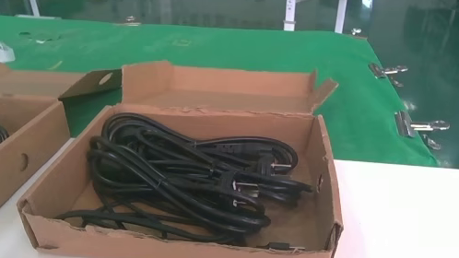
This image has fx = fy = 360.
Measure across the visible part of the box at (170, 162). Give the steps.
Actual size ≈ 24.1 cm
Opposite edges: (63, 153), (336, 178)
Apparent size = √((336 − 63)² + (178 − 153)²) = 274 px
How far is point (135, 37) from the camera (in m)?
0.83
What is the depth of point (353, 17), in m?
3.56
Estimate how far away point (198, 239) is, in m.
0.29
